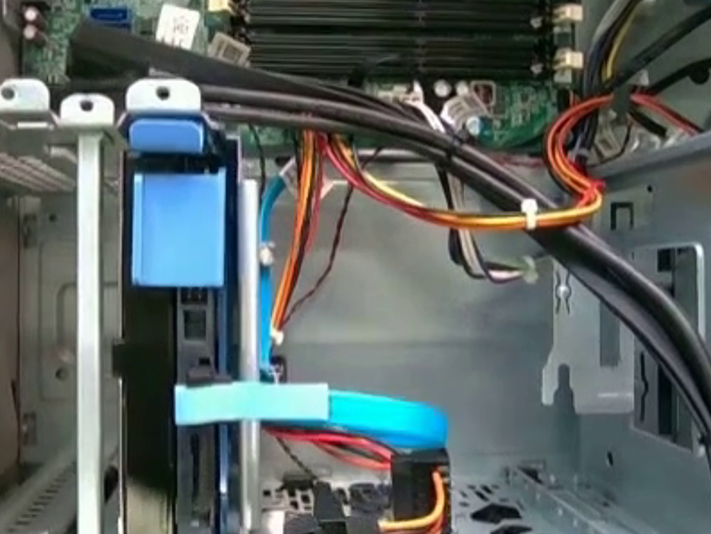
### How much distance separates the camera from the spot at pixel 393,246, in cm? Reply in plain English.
The distance between the lens and the spot at pixel 393,246 is 33.1 cm.

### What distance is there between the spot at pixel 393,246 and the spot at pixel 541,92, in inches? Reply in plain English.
The spot at pixel 393,246 and the spot at pixel 541,92 sit about 3.8 in from each other.

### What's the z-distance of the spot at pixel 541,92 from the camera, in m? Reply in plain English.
The spot at pixel 541,92 appears at a camera distance of 0.325 m.

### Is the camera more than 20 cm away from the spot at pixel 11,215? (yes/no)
Yes

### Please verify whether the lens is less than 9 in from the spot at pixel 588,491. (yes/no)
No

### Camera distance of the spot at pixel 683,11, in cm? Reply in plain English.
The camera sees the spot at pixel 683,11 at a depth of 34.3 cm.

